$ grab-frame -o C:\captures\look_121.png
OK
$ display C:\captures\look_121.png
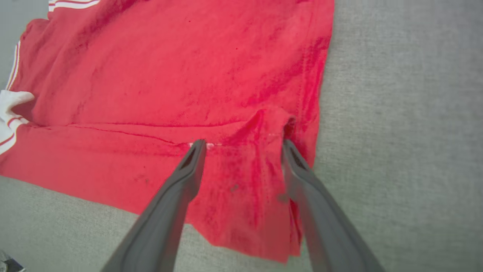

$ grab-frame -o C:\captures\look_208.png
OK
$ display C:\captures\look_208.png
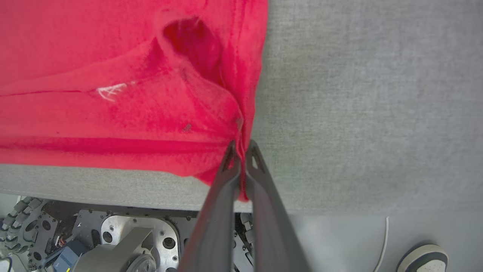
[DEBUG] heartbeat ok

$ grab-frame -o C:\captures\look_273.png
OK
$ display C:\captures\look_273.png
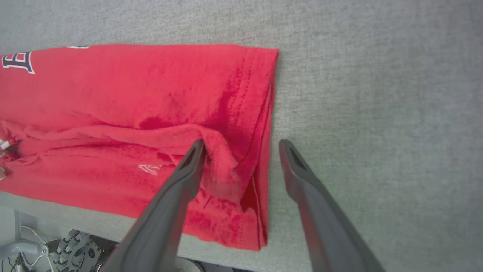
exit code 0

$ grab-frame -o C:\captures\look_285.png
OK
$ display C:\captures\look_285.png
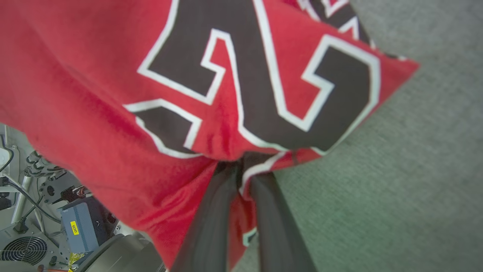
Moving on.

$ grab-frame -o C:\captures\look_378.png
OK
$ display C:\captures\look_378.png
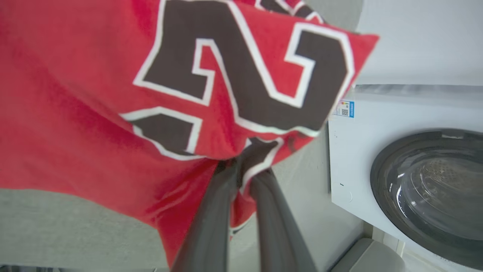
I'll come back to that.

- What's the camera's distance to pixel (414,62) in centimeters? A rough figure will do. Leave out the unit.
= 59
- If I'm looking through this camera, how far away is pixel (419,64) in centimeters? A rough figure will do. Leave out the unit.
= 58
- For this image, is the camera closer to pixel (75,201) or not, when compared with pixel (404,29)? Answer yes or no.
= yes
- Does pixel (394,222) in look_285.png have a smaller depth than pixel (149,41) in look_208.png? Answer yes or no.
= yes
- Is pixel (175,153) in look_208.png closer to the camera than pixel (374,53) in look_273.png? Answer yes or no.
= no
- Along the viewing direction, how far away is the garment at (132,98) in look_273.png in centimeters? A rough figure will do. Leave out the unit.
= 13
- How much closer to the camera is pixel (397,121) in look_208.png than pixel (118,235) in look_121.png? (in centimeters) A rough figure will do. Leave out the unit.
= 4
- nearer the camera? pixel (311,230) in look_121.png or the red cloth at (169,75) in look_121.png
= pixel (311,230) in look_121.png
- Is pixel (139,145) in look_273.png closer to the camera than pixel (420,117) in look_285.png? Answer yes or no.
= no
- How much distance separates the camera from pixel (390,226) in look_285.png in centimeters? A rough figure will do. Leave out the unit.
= 8
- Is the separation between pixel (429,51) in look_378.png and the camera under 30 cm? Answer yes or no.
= no
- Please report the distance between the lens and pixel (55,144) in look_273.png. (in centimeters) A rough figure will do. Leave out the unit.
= 17
